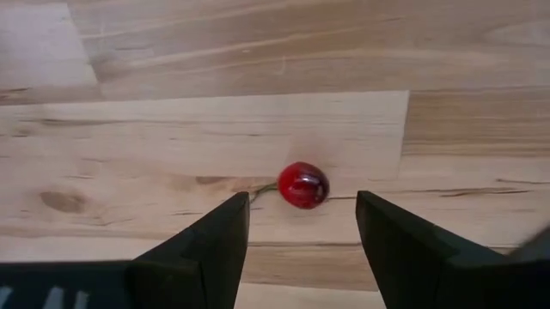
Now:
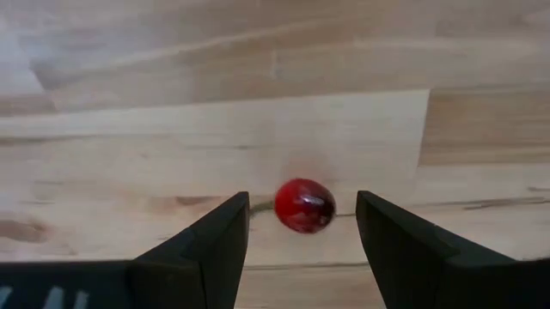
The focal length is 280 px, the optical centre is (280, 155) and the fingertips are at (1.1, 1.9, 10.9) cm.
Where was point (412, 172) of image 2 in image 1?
[396, 161]
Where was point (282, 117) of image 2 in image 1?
[288, 109]
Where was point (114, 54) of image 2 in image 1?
[158, 54]
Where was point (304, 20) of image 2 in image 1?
[310, 31]
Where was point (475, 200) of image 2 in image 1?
[451, 189]
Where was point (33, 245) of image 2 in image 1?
[72, 215]
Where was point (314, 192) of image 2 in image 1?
[311, 173]
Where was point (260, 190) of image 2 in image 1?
[267, 172]
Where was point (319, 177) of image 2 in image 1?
[317, 162]
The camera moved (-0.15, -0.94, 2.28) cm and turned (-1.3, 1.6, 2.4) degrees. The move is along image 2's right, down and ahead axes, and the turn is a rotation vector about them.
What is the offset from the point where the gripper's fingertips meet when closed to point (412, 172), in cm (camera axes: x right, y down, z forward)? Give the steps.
In image 1: (396, 161)
Lens distortion: small
With the camera's turn undone = (396, 161) rotated by (1.3, -1.6, -2.4) degrees = (387, 150)
Disparity in x = 387 - 412 = -25 px
Pixels from centre = 387 - 280 = 107 px
Depth = (focal length * move right - pixels from centre * move ahead) / disparity = (280 * (-0.15) - 107 * 2.28) / (-25) = (-42 - 243.96) / (-25) = -285.96 / (-25) = 11.4 cm
Right of the camera = (x - centre x) * depth / focal length = (412 - 280) * 11.4 / 280 = 5.4 cm
Down from the camera = (y - centre y) * depth / focal length = (172 - 155) * 11.4 / 280 = 0.7 cm
Offset = (right, down, depth) - fingertips = (5.4, 0.7, 11.4) - (1.1, 1.9, 10.9) = (4.3, -1.2, 0.5) cm
Would closing now pinch that exact spot? maybe
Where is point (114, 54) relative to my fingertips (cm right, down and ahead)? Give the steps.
In image 1: (158, 54)
Lens distortion: small
With the camera's turn undone = (158, 54) rotated by (1.3, -1.6, -2.4) degrees = (143, 51)
Disparity in x = 143 - 114 = 29 px
Pixels from centre = 143 - 280 = -137 px
Depth = (focal length * move right - pixels from centre * move ahead) / disparity = (280 * (-0.15) - (-137) * 2.28) / 29 = (-42 - (-312.36)) / 29 = 270.36 / 29 = 9.3 cm
Right of the camera = (x - centre x) * depth / focal length = (114 - 280) * 9.3 / 280 = -5.5 cm
Down from the camera = (y - centre y) * depth / focal length = (54 - 155) * 9.3 / 280 = -3.4 cm
Offset = (right, down, depth) - fingertips = (-5.5, -3.4, 9.3) - (1.1, 1.9, 10.9) = (-6.6, -5.3, -1.6) cm
Would closing now pinch that exact spot? no
